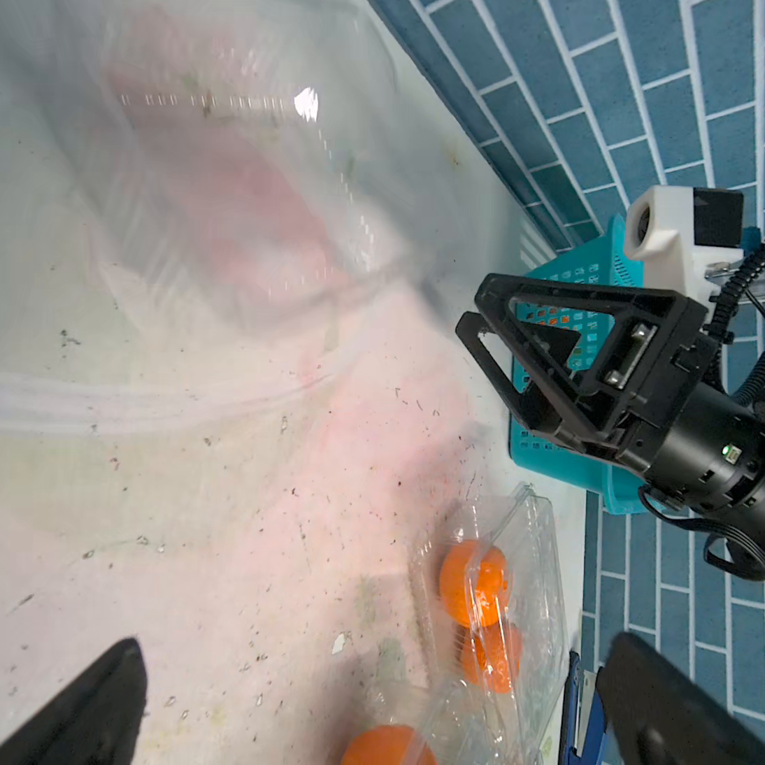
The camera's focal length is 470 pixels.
How far should you strafe to line up with the orange at (491, 582) (millimeters)? 87 millimeters to the right
What's the distance from my viewpoint to the orange at (491, 582) (millimeters)? approximately 355 millimeters
